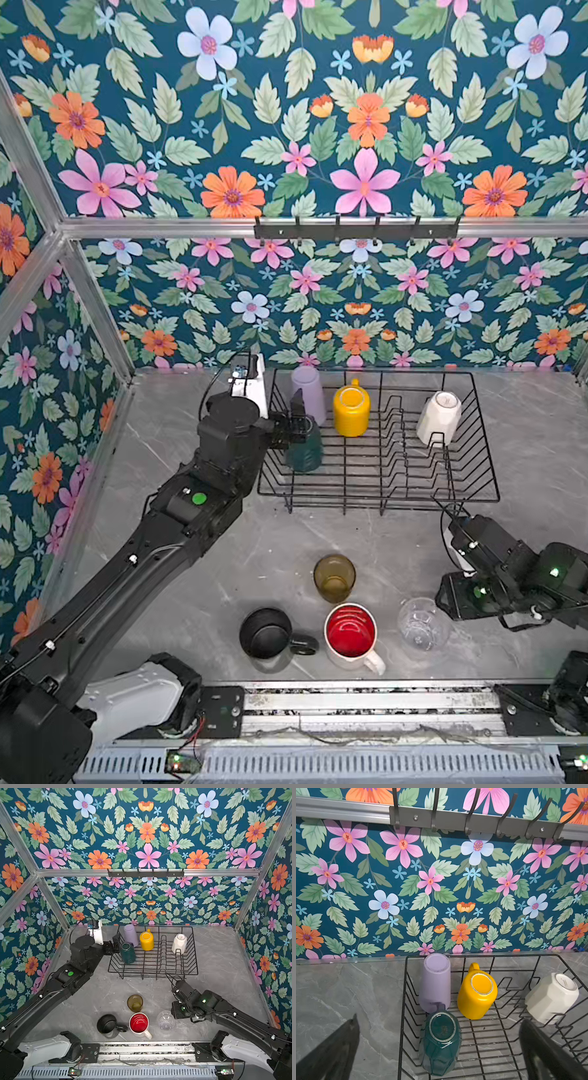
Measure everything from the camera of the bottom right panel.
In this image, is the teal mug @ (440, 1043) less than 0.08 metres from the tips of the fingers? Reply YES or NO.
NO

